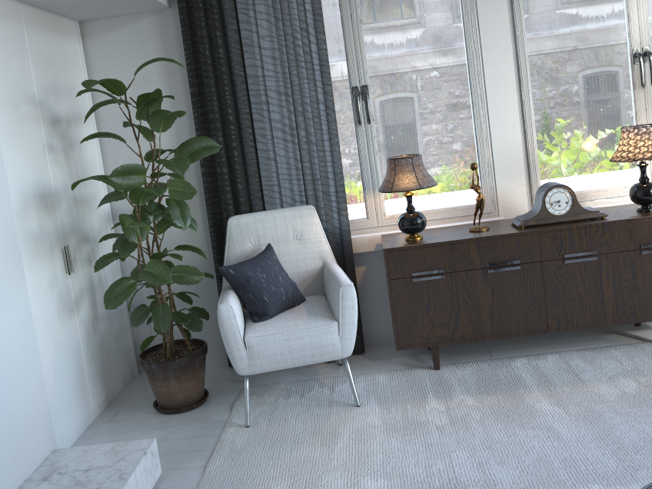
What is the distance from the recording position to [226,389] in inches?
132

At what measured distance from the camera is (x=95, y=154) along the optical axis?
3509 millimetres

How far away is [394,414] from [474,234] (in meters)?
0.91

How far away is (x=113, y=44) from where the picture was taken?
3471 millimetres

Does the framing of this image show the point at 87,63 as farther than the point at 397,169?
Yes

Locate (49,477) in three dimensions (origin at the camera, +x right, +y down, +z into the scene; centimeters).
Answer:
(-93, 78, 237)

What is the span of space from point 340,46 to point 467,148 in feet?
2.77

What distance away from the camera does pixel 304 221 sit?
3314mm

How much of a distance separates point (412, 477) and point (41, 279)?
1663mm

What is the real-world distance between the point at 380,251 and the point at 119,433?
60.0 inches

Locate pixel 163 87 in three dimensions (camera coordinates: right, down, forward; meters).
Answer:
(-0.84, -0.82, 3.50)

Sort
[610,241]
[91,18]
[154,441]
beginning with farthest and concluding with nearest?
1. [91,18]
2. [610,241]
3. [154,441]

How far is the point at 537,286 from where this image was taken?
10.1 feet

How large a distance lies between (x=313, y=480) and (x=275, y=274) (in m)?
0.97

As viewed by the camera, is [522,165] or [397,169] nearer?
[397,169]

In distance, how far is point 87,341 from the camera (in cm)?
319

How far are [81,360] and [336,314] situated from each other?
3.87ft

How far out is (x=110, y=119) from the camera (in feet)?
11.6

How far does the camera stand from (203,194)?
11.8 ft

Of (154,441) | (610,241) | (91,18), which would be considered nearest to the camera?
(154,441)

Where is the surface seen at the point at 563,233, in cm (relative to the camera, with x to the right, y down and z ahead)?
(106, -5, 304)

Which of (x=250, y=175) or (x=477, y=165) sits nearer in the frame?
(x=477, y=165)

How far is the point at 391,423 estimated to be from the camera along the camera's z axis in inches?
108
